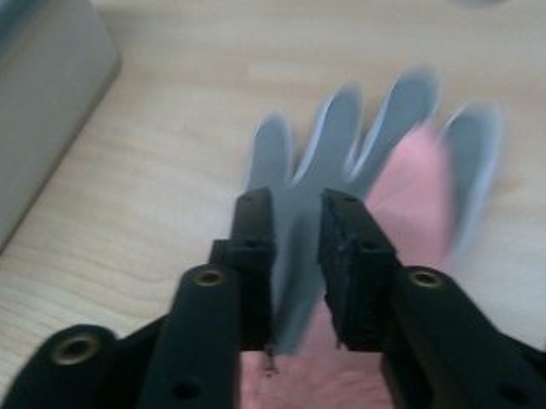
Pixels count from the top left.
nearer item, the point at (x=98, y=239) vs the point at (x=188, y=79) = The point at (x=98, y=239)
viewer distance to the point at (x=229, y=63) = 263mm
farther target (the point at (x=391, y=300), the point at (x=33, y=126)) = The point at (x=33, y=126)
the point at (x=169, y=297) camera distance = 186mm
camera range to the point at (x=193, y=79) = 262mm
